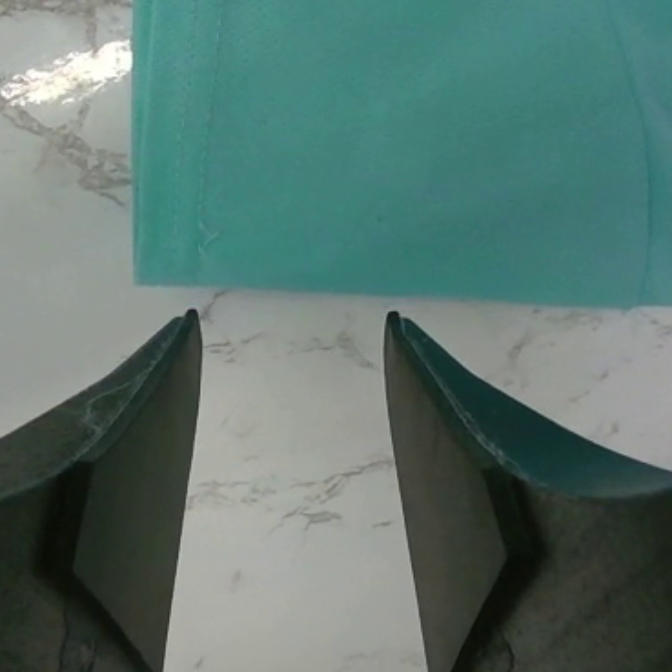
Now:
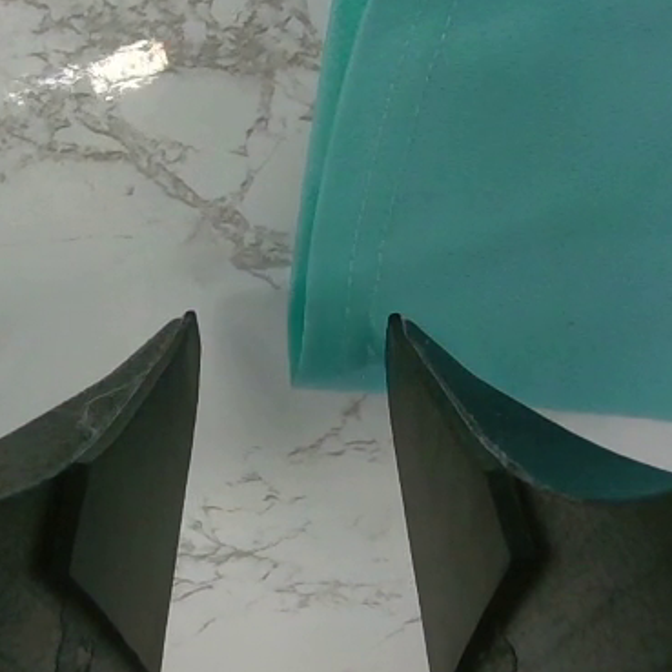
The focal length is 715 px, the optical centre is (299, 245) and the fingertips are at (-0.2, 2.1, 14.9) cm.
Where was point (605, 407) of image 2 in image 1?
[416, 290]
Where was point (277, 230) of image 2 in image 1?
[116, 152]
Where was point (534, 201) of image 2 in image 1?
[330, 110]
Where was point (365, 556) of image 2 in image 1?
[237, 455]
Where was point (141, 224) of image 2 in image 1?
out of view
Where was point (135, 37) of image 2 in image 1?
out of view
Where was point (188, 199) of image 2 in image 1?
[34, 128]
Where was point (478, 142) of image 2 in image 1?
[273, 61]
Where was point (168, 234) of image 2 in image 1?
[20, 161]
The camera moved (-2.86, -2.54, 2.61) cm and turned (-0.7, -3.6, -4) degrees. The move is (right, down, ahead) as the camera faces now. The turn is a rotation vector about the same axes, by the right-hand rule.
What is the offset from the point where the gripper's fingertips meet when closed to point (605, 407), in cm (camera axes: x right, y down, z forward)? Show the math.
Same point in image 1: (416, 290)
Lens distortion: small
With the camera's turn undone = (416, 290) rotated by (0.7, 3.6, 4) degrees = (459, 291)
Disparity in x = 459 − 605 = -146 px
Pixels from centre = 459 − 299 = 160 px
Depth = (focal length × move right − pixels from centre × move ahead) / disparity = (715 × (-2.86) − 160 × 2.61) / (-146) = (-2044.9 − 417.6) / (-146) = -2462.5 / (-146) = 16.9 cm
Right of the camera = (x − centre x) × depth / focal length = (605 − 299) × 16.9 / 715 = 7.2 cm
Down from the camera = (y − centre y) × depth / focal length = (407 − 245) × 16.9 / 715 = 3.8 cm
Offset = (right, down, depth) − fingertips = (7.2, 3.8, 16.9) − (-0.2, 2.1, 14.9) = (7.4, 1.7, 2.0) cm
If I closed now, would that point be between the fingertips? no
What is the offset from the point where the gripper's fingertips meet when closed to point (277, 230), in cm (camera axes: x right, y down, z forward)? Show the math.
Same point in image 1: (116, 152)
Lens distortion: small
With the camera's turn undone = (116, 152) rotated by (0.7, 3.6, 4) degrees = (170, 134)
Disparity in x = 170 − 277 = -107 px
Pixels from centre = 170 − 299 = -129 px
Depth = (focal length × move right − pixels from centre × move ahead) / disparity = (715 × (-2.86) − (-129) × 2.61) / (-107) = (-2044.9 − (-336.69)) / (-107) = -1708.21 / (-107) = 16.0 cm
Right of the camera = (x − centre x) × depth / focal length = (277 − 299) × 16.0 / 715 = -0.5 cm
Down from the camera = (y − centre y) × depth / focal length = (230 − 245) × 16.0 / 715 = -0.3 cm
Offset = (right, down, depth) − fingertips = (-0.5, -0.3, 16.0) − (-0.2, 2.1, 14.9) = (-0.3, -2.4, 1.1) cm
If I closed now, would that point be between the fingertips? no
